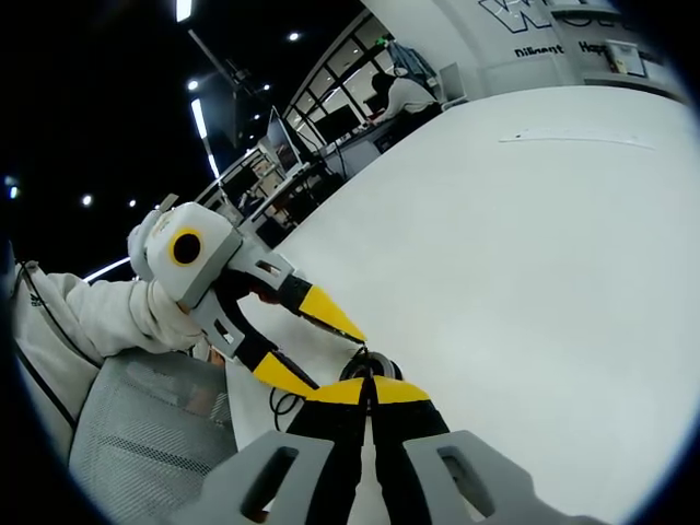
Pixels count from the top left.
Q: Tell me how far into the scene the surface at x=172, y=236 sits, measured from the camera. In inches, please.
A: Its depth is about 4.6 inches.
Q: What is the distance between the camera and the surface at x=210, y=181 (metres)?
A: Estimated at 4.630 metres.
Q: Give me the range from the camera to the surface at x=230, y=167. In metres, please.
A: I'd estimate 4.709 metres.
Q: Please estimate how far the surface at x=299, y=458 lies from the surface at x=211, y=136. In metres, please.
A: Roughly 4.805 metres.
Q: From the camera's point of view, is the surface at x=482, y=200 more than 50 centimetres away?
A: No
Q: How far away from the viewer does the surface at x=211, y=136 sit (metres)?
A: About 3.096 metres from the camera.
